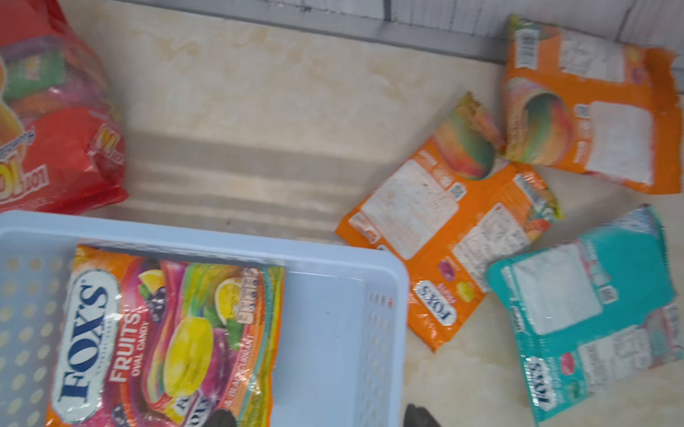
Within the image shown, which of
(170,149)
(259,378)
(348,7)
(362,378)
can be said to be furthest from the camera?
(348,7)

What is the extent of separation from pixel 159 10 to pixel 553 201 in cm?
39.0

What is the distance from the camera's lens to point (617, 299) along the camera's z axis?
0.857 ft

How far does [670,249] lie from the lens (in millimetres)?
303

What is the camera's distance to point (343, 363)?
9.66 inches

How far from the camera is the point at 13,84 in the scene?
19.9 centimetres

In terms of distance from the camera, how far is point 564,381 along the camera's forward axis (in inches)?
9.81

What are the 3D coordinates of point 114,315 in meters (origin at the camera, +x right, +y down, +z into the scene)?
(-0.160, 0.067, 0.194)

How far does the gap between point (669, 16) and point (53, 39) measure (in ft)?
1.542

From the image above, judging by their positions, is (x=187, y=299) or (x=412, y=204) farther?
(x=412, y=204)

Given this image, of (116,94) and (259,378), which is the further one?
(116,94)

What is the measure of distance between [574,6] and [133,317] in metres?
0.416

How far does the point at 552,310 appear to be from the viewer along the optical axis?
0.822ft

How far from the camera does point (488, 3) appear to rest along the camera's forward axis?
0.281 meters

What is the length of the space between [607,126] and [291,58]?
280mm

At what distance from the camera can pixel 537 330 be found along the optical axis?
0.812ft

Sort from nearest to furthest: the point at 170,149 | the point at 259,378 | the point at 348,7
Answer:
1. the point at 259,378
2. the point at 170,149
3. the point at 348,7

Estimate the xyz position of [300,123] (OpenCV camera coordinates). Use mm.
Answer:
(-38, -74, 276)

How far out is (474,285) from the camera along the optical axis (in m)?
0.261

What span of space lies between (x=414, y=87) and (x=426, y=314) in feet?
0.630

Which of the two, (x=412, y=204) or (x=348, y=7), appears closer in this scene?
(x=412, y=204)

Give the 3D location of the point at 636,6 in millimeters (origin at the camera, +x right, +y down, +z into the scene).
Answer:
(235, -154, 276)

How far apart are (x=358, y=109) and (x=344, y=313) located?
0.171 meters
